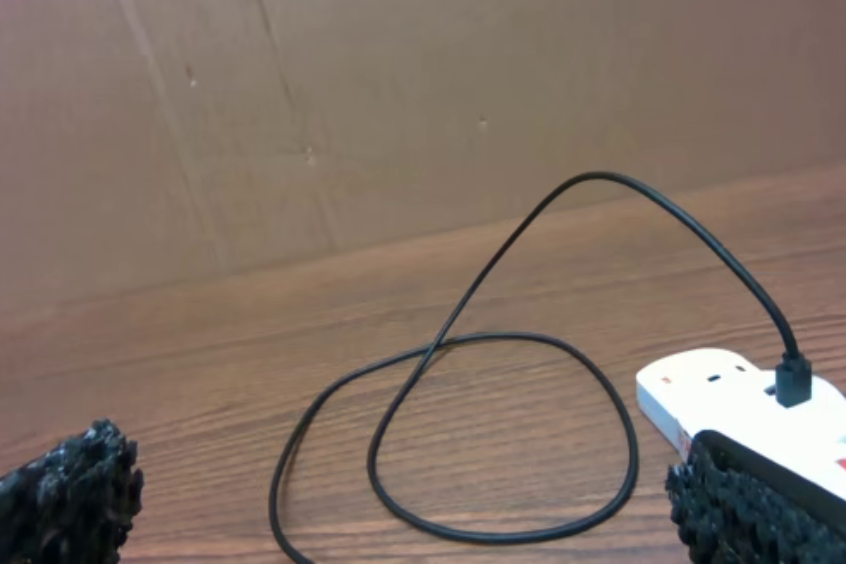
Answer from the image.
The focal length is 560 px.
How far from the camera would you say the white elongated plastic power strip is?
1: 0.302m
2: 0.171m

1: 0.302m

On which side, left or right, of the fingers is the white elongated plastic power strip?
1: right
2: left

1: right

